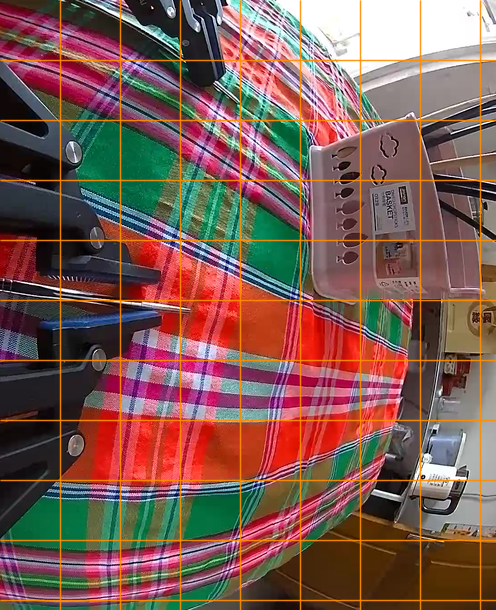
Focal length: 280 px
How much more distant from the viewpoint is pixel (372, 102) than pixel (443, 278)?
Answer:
0.867 metres farther.
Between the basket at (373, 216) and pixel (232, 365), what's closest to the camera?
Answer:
Looks like pixel (232, 365).
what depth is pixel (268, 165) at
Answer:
Pixel (268, 165) sits about 0.185 metres away.
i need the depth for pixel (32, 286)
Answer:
Roughly 0.087 metres.
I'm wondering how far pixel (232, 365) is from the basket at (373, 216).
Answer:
Estimated: 0.148 metres.
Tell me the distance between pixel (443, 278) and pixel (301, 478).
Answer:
About 0.202 metres, straight-line.
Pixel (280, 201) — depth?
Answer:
Roughly 0.190 metres.
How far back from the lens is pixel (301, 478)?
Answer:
Roughly 0.215 metres.
